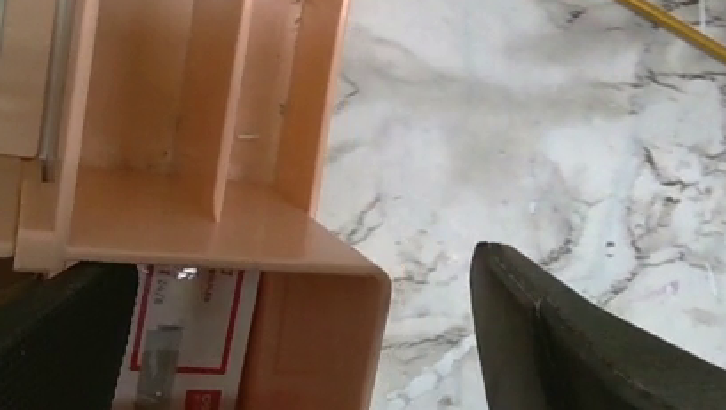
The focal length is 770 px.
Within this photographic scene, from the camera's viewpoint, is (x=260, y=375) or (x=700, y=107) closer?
(x=260, y=375)

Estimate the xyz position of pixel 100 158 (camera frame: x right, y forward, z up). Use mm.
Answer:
(-70, 201, 12)

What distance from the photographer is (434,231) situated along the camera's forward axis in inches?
10.16

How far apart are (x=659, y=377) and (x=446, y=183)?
0.571 feet

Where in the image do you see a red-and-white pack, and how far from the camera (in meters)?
(180, 341), 0.220 meters

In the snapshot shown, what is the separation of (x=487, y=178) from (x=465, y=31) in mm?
50

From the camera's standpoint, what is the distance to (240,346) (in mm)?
227

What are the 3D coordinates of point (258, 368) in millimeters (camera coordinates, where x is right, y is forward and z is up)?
(-29, 215, -45)

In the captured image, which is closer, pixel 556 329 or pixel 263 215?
pixel 556 329

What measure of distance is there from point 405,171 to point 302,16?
0.209ft

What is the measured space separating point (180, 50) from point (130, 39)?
0.014 m

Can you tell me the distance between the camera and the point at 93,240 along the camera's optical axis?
5.30 inches

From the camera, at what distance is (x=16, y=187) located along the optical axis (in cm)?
16.8

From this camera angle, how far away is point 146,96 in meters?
0.203

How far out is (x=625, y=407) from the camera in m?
0.075

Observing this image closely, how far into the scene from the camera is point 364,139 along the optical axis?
240mm

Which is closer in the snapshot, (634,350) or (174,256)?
(634,350)

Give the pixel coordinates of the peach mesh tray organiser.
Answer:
(180, 29)

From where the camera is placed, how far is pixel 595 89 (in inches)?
10.66
